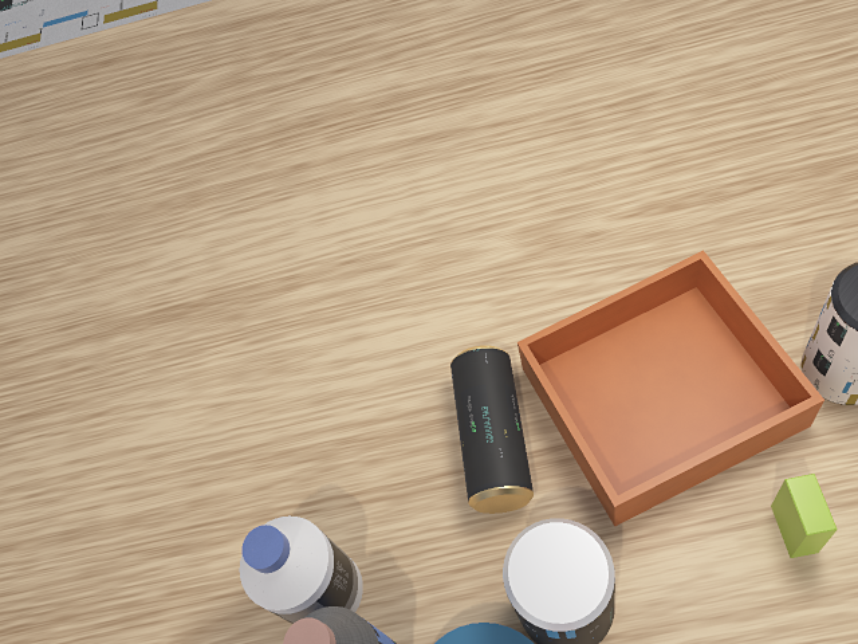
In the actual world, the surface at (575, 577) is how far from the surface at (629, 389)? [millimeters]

215mm

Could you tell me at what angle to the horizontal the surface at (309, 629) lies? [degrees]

0°

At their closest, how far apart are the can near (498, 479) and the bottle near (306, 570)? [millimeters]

105mm

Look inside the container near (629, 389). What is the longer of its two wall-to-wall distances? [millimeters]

167mm

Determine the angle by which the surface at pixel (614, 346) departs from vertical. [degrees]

90°

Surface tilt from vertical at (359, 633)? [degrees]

30°

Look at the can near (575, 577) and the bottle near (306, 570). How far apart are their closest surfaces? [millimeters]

127mm

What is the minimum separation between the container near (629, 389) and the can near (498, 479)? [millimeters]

9mm

